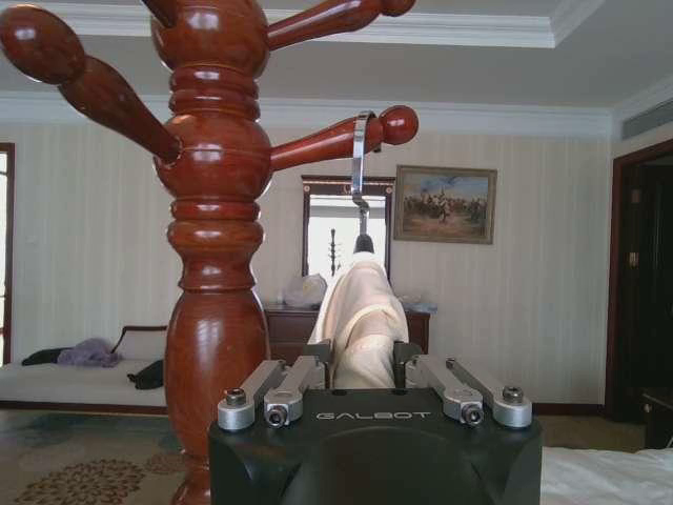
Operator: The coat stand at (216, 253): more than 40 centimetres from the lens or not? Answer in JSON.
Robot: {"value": false}
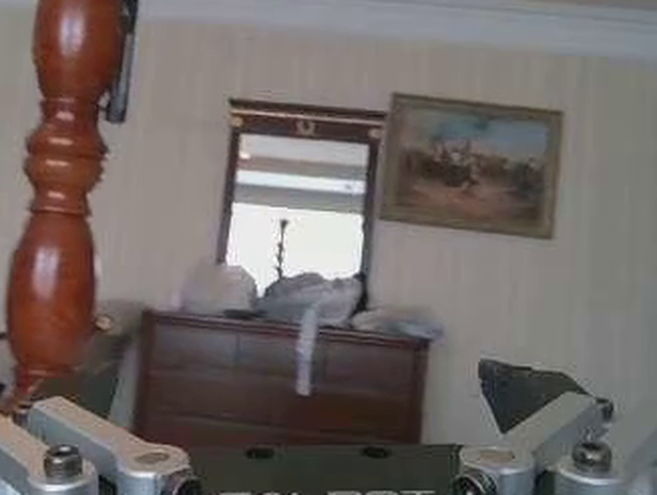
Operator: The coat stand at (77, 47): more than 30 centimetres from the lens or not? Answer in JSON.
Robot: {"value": true}
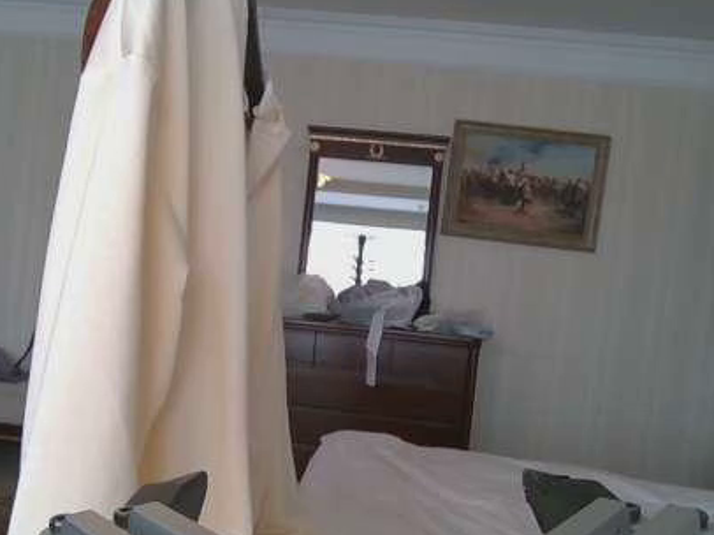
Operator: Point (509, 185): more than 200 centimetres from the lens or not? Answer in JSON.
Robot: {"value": true}
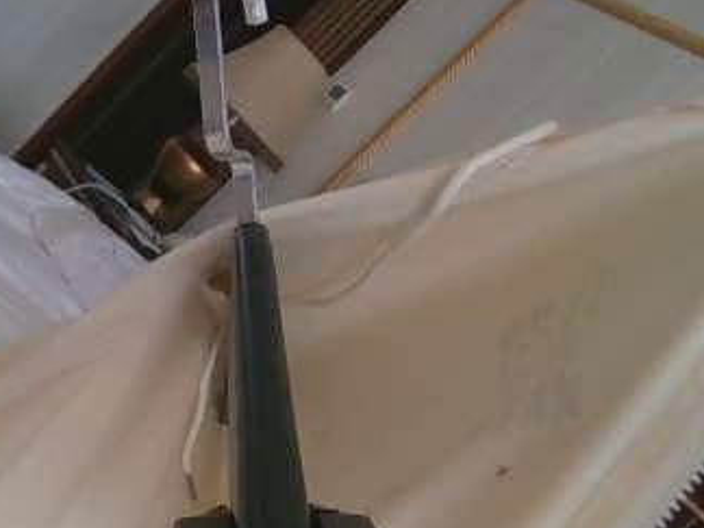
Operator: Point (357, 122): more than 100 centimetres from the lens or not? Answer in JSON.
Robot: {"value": true}
